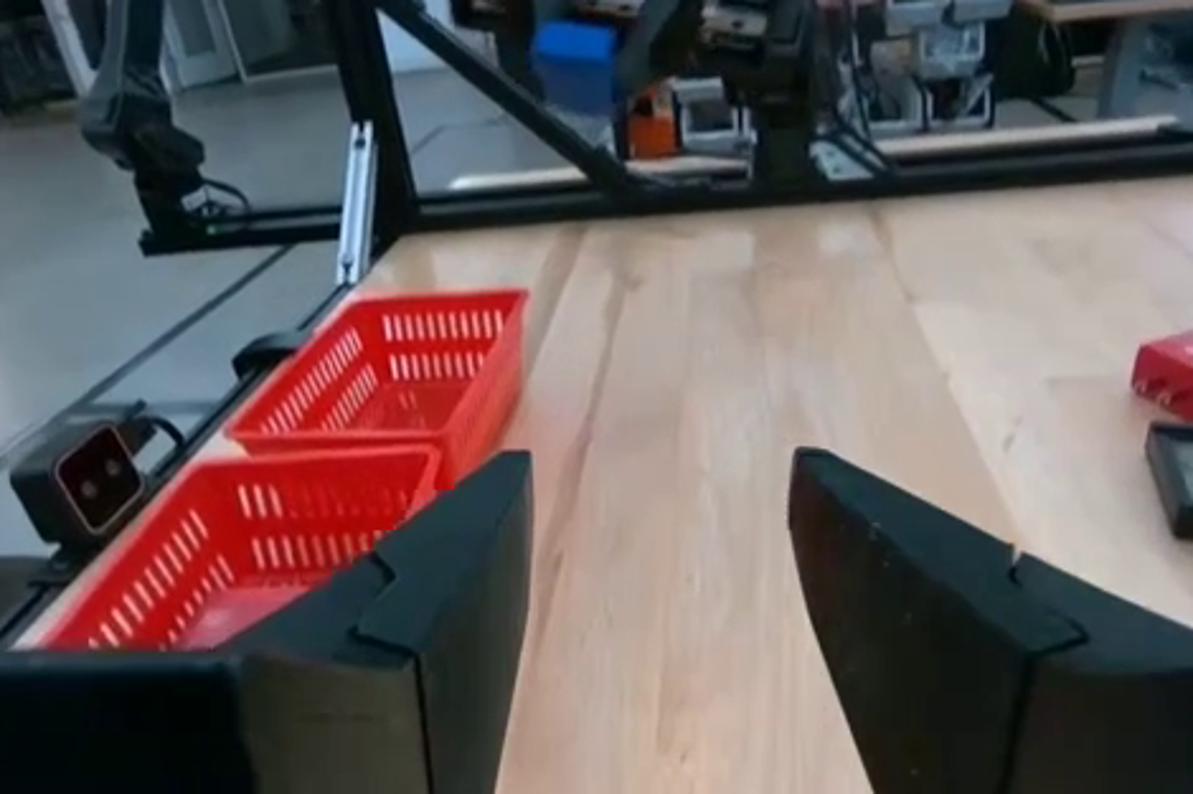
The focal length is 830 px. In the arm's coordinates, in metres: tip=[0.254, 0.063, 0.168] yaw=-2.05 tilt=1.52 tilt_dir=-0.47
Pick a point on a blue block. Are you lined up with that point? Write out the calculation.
Blue block: pixel (572, 46)
Spot straight below the gripper: below the image
Gap right in the image ≈ -0.010 m
Gap up in the image ≈ 0.321 m
Image right, in the arm's axes = (cos(yaw), sin(yaw)) = (cos(-2.05), sin(-2.05)) = (-0.461, -0.887)
Image up, in the arm's axes = (-sin(yaw), cos(yaw)) = (0.887, -0.461)
Move = gap right · image right + gap up · image up = -0.010 · (-0.461, -0.887) + 0.321 · (0.887, -0.461) = (0.289, -0.139) m
New position = tip + move = (0.254, 0.063) + (0.289, -0.139) = (0.543, -0.076) m
Length of the move = √(0.289² + (-0.139)²) = 0.321 m
Lined up (within 0.02 m)? 0.321 ≥ 0.02, so no
